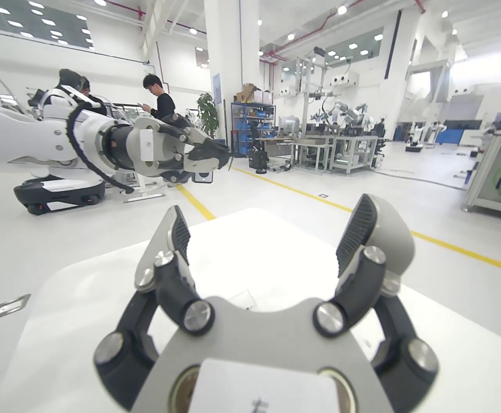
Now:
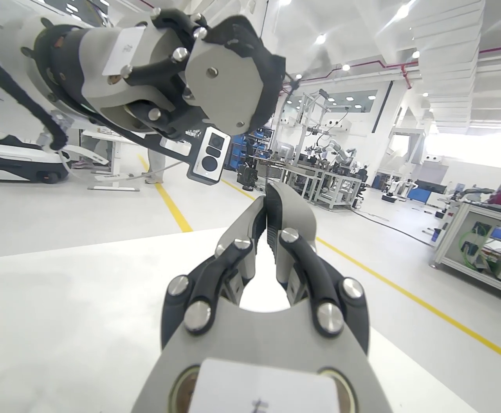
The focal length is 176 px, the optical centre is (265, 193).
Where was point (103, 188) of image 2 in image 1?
[136, 199]
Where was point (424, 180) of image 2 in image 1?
[454, 119]
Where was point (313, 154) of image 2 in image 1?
[321, 120]
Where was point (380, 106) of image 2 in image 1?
[390, 45]
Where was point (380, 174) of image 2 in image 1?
[401, 123]
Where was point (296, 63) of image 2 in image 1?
[284, 22]
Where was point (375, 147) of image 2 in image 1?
[390, 95]
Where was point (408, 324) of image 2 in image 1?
[436, 269]
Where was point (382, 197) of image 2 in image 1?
[406, 148]
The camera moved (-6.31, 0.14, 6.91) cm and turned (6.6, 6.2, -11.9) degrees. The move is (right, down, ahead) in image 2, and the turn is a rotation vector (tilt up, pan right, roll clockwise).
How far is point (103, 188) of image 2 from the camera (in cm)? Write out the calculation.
Same point in image 1: (136, 199)
Lens distortion: small
Without the rotation = (136, 199) rotated by (-6.6, -6.2, 11.9) degrees = (103, 189)
Parallax in y = 189 - 188 = 1 px, too small to triangulate
Depth ≈ 210.3 cm
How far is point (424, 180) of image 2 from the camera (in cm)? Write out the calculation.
Same point in image 1: (454, 119)
Lens distortion: small
Without the rotation = (454, 119) rotated by (-6.6, -6.2, 11.9) degrees = (421, 181)
Parallax in x = 421 - 424 = -3 px, too small to triangulate
Depth ≈ 597.6 cm
